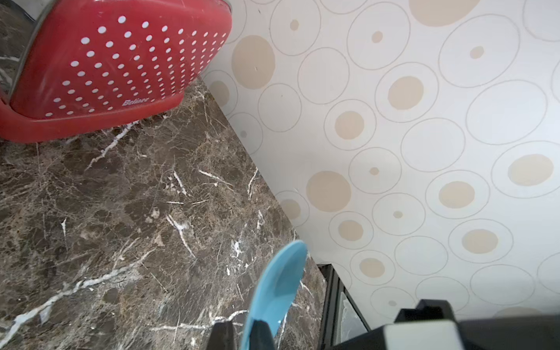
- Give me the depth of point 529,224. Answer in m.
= 0.597
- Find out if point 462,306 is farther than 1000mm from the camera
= no
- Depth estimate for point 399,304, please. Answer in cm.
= 74.2
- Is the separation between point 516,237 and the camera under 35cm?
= no
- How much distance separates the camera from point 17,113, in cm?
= 20.7
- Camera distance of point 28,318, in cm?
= 18.7
